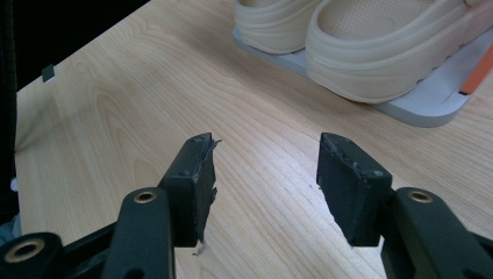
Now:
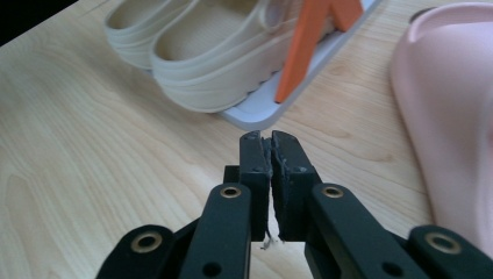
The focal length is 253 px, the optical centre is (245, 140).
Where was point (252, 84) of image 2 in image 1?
[428, 70]
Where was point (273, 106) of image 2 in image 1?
[458, 97]
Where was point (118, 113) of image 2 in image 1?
[241, 100]
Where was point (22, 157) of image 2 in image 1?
[144, 141]
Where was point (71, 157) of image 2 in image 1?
hidden
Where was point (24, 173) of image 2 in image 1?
[151, 158]
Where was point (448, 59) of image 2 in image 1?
out of view
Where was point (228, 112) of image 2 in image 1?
[394, 103]
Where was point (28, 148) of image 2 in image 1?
[149, 132]
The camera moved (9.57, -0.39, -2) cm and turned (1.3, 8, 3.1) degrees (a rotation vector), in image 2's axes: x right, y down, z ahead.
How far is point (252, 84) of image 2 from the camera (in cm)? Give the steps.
Match in image 1: (428, 70)
Lens distortion: small
Corrected for the turn = (428, 70) rotated by (-1.3, -8, -3.1) degrees = (375, 74)
Disparity in x = 375 − 252 = 123 px
Pixels from centre = 375 − 245 = 130 px
Depth = (focal length × move right − pixels from centre × move ahead) / disparity = (253 × 9.57 − 130 × (-2)) / 123 = (2421.21 − (-260)) / 123 = 2681.21 / 123 = 21.8 cm
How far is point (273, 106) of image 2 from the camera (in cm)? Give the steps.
Match in image 1: (458, 97)
Lens distortion: small
Corrected for the turn = (458, 97) rotated by (-1.3, -8, -3.1) degrees = (401, 97)
Disparity in x = 401 − 273 = 128 px
Pixels from centre = 401 − 245 = 156 px
Depth = (focal length × move right − pixels from centre × move ahead) / disparity = (253 × 9.57 − 156 × (-2)) / 128 = (2421.21 − (-312)) / 128 = 2733.21 / 128 = 21.4 cm
